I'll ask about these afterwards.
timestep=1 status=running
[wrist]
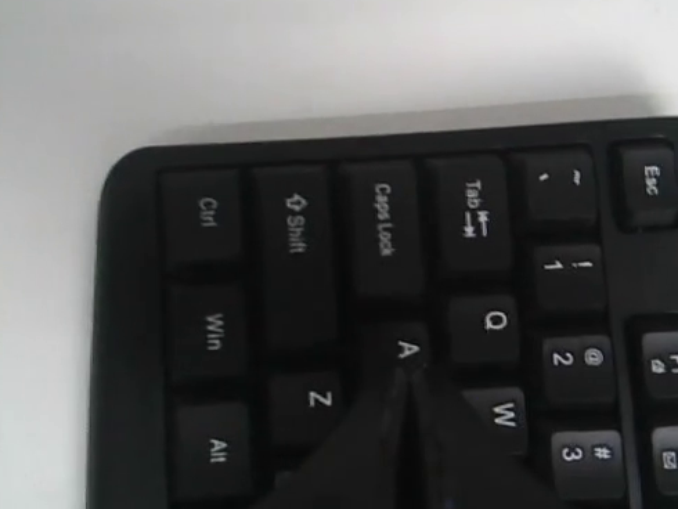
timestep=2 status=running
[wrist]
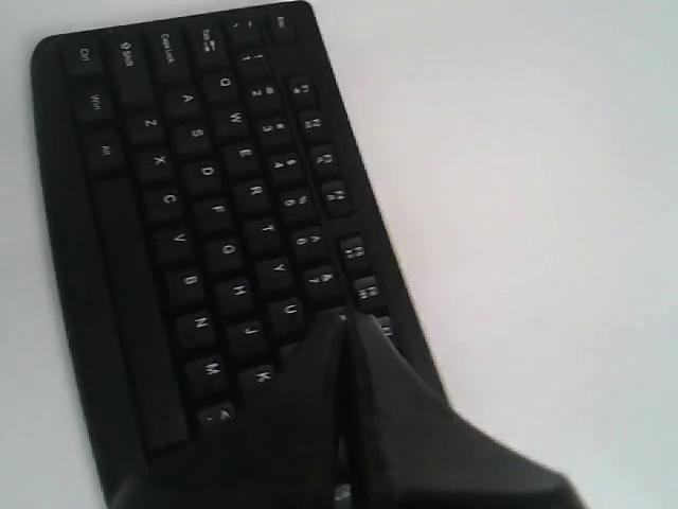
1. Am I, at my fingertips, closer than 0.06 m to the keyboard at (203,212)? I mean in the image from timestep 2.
no
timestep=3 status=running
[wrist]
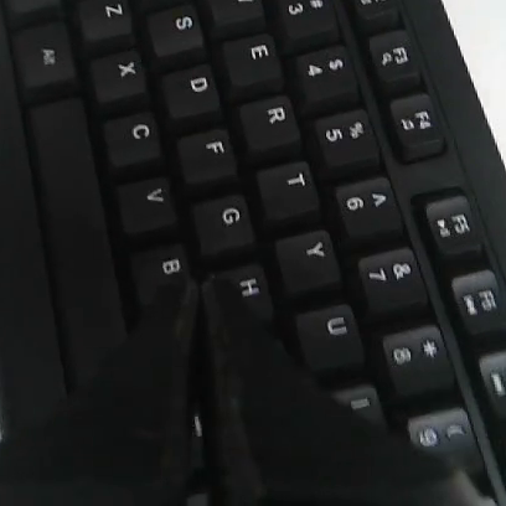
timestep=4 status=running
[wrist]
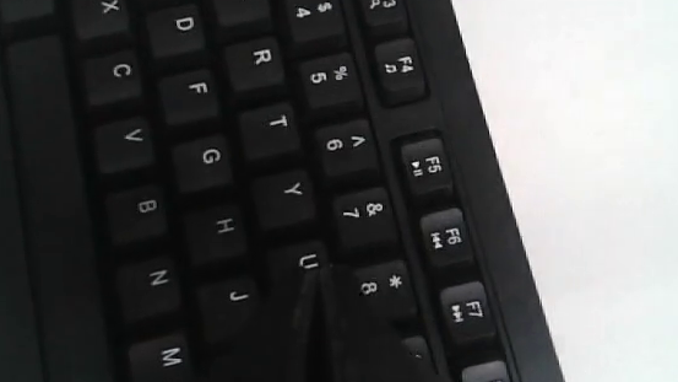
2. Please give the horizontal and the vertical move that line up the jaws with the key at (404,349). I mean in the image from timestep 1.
left 0.000 m / up 0.007 m
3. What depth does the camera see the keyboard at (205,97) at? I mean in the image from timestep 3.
about 0.171 m
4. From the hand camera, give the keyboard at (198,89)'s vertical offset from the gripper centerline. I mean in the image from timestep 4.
up 0.038 m
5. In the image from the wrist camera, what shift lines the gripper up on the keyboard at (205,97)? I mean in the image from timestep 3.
right 0.003 m / up 0.036 m
